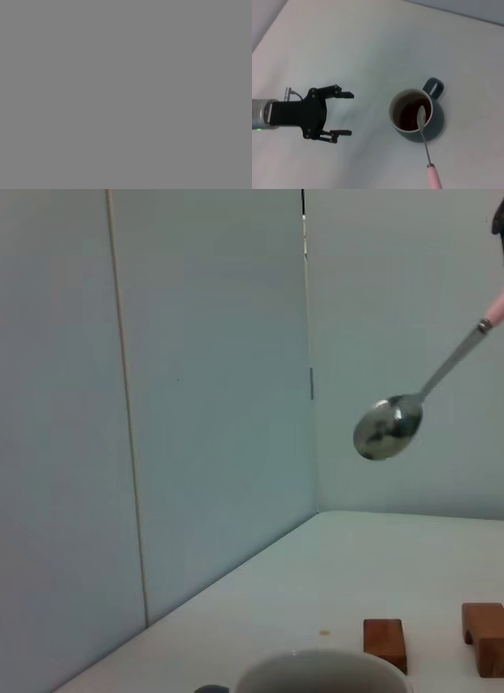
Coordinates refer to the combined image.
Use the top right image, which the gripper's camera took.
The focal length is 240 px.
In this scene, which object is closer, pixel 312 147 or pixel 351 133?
pixel 351 133

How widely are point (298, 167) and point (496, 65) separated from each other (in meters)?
0.47

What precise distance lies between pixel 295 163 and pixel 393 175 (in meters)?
0.24

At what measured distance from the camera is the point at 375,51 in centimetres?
56.9

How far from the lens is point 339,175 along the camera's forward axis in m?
0.50

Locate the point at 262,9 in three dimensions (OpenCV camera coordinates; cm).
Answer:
(-37.5, -27.1, 76.3)

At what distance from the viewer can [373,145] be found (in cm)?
49.3

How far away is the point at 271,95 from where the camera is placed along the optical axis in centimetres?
66.2

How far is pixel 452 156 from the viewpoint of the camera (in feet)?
1.40

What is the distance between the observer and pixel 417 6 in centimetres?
56.3

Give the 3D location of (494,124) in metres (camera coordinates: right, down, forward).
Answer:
(0.197, 0.051, 0.416)

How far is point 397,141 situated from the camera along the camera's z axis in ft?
1.56

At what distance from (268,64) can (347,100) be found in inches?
12.29

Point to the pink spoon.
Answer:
(434, 176)

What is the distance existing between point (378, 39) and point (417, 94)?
210 millimetres

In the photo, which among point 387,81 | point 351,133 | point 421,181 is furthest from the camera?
point 387,81

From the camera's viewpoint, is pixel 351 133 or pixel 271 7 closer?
pixel 351 133

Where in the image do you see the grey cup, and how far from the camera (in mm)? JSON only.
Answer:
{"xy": [407, 116], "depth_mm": 463}

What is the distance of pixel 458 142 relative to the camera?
430 mm
